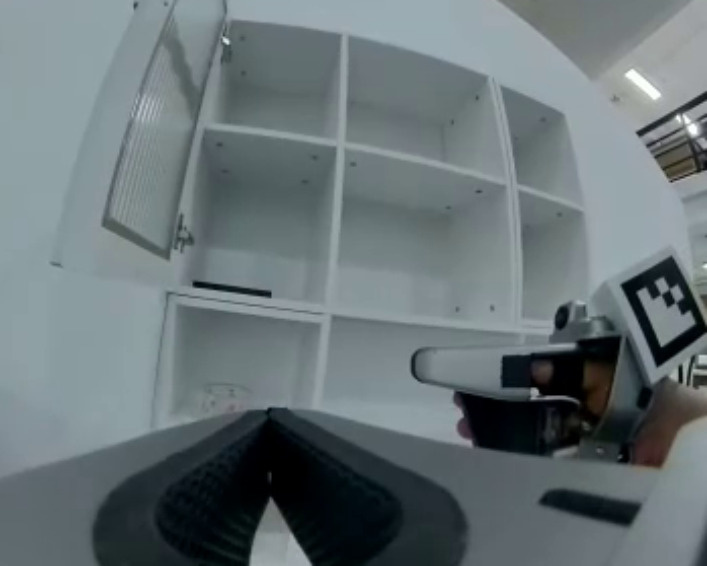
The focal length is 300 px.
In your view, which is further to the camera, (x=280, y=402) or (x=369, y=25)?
(x=369, y=25)

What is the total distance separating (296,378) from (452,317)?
0.43 m

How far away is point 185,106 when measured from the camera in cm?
37.0

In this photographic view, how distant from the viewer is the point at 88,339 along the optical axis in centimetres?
52.8

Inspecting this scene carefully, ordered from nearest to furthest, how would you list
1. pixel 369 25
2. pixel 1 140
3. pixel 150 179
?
pixel 150 179 < pixel 1 140 < pixel 369 25

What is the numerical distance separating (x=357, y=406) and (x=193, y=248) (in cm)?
56.0

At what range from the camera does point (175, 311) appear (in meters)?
0.45

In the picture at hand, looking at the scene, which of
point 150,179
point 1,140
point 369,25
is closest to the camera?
point 150,179

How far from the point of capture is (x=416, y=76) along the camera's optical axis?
725 mm

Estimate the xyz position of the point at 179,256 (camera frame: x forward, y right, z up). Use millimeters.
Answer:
(458, -291, 42)

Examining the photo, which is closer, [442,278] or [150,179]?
[150,179]

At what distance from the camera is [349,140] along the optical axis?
2.702 ft

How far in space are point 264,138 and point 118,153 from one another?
1.155ft

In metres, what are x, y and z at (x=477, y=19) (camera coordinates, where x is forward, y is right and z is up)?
(1.093, 0.622, 1.109)

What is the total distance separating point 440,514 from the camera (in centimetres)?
5.8

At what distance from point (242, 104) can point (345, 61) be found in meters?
0.34

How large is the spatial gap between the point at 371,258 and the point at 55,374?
855mm

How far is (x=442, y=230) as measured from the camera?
885mm

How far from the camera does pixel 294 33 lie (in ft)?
1.91

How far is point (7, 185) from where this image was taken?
1.467 feet

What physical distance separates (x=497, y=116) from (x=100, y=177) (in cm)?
83.6

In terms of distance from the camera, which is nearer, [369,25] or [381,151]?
[381,151]

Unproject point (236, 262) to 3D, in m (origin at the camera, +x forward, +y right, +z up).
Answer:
(0.700, -0.281, 0.047)
